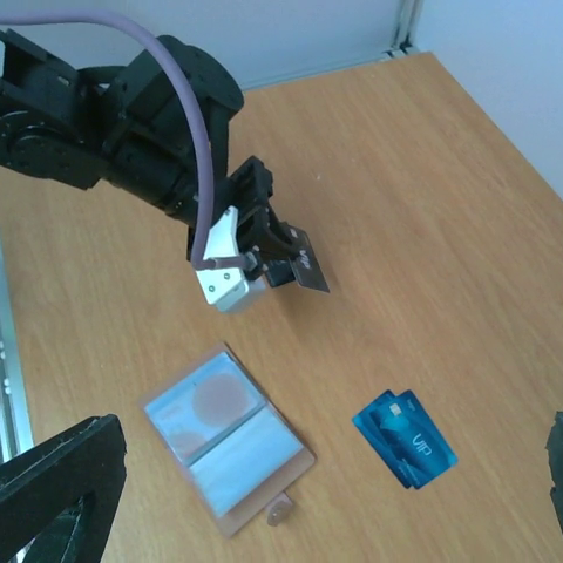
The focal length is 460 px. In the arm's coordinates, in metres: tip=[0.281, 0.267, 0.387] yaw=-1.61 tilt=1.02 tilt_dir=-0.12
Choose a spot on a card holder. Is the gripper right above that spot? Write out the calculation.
Card holder: pixel (232, 445)
Spot straight below the gripper: (284, 539)
Gap right in the picture ~ -0.053 m
Gap up in the picture ~ 0.077 m
Picture right, in the arm's axes = (cos(yaw), sin(yaw)) = (cos(-1.61), sin(-1.61)) = (-0.039, -0.999)
Picture up, in the arm's axes = (-sin(yaw), cos(yaw)) = (0.999, -0.039)
Move = gap right * picture right + gap up * picture up = -0.053 * (-0.039, -0.999) + 0.077 * (0.999, -0.039) = (0.079, 0.050) m
New position = tip + move = (0.281, 0.267) + (0.079, 0.050) = (0.360, 0.317) m
Length of the move = sqrt(0.079**2 + 0.050**2) = 0.093 m
Lined up (within 0.02 m)? 0.093 >= 0.02, so no
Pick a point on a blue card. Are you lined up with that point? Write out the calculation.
Blue card: pixel (397, 425)
Spot straight below the gripper: (284, 539)
Gap right in the picture ~ 0.108 m
Gap up in the picture ~ 0.103 m
Picture right, in the arm's axes = (cos(yaw), sin(yaw)) = (cos(-1.61), sin(-1.61)) = (-0.039, -0.999)
Picture up, in the arm's axes = (-sin(yaw), cos(yaw)) = (0.999, -0.039)
Move = gap right * picture right + gap up * picture up = 0.108 * (-0.039, -0.999) + 0.103 * (0.999, -0.039) = (0.099, -0.112) m
New position = tip + move = (0.281, 0.267) + (0.099, -0.112) = (0.380, 0.155) m
Length of the move = sqrt(0.099**2 + (-0.112)**2) = 0.149 m
Lined up (within 0.02 m)? 0.149 >= 0.02, so no
